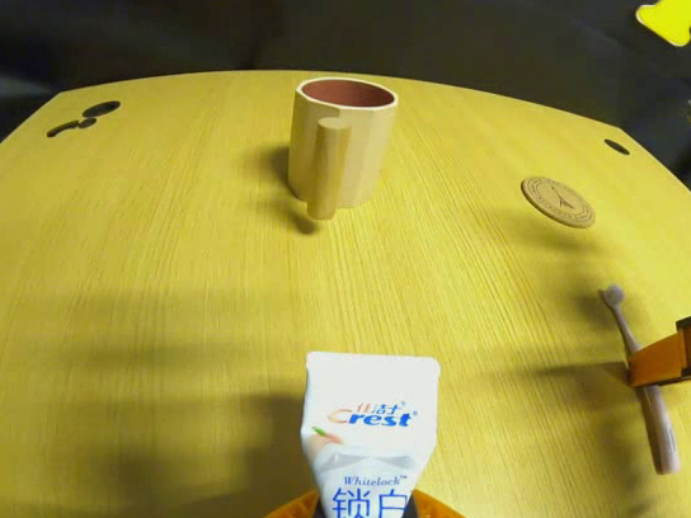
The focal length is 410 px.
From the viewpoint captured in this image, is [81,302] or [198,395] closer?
[198,395]

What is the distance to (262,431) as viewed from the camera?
0.607 feet

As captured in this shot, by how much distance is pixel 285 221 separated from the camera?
0.30 m

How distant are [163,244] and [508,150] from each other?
408mm

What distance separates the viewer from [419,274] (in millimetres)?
282

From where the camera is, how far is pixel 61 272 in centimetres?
24.0

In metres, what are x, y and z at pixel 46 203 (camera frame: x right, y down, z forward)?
(-0.267, -0.069, 0.292)

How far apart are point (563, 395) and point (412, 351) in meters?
0.11

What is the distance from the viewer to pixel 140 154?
35.6 cm

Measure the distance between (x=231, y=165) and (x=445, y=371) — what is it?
26.7 centimetres

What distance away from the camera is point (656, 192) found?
50.3cm

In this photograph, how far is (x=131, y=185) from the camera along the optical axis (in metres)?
0.32

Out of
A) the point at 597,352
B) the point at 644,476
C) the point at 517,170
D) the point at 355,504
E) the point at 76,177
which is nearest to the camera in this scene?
the point at 355,504

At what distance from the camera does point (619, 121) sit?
668 millimetres

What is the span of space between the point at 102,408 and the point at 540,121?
0.70 meters

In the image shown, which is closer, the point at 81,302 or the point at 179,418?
the point at 179,418

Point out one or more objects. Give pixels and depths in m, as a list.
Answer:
- pale toothbrush (662, 436): 0.200 m
- white toothpaste tube (367, 444): 0.113 m
- beige cup (337, 146): 0.238 m
- round cork coaster (558, 201): 0.395 m
- wooden desktop (93, 311): 0.221 m

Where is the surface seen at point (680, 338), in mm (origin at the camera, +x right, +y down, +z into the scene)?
(215, 47, 193)
